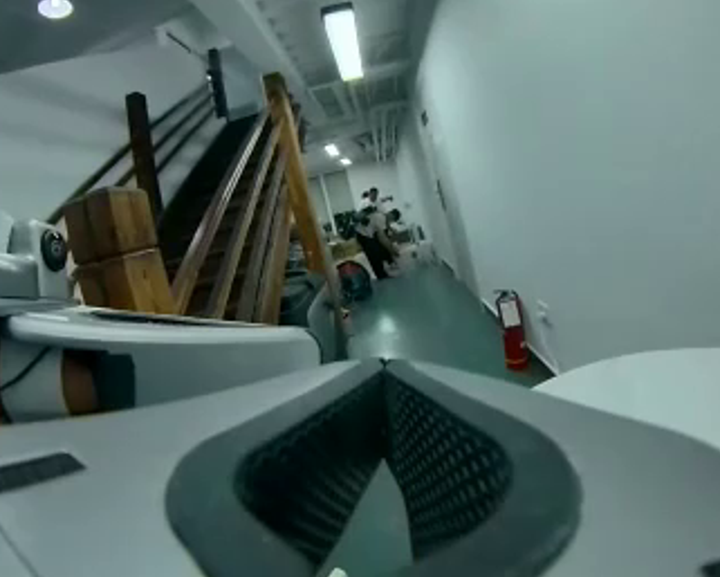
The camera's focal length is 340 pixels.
The distance between the lens and pixel (353, 37) is 172 cm.
Seen from the camera, pixel (400, 126) lies further off than pixel (638, 75) by about 308 cm.
Seen from the camera, pixel (319, 61) lies at a depth of 254 cm.
As the crow flies, pixel (548, 310) to pixel (207, 191) is 296 cm.
A straight line from pixel (400, 126) to pixel (377, 351) would be 252 cm long.
The depth at pixel (548, 310) is 142 cm.
The estimated depth of pixel (377, 351) from the camera is 256 cm.
Pixel (207, 191) has a depth from the camera of 301 cm.
